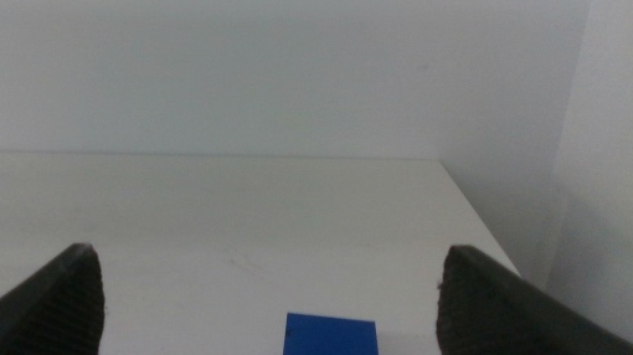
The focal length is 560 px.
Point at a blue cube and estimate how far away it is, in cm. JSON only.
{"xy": [332, 334], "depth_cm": 33.0}
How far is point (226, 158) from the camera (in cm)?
66.4
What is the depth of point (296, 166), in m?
0.64
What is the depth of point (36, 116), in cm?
66.5
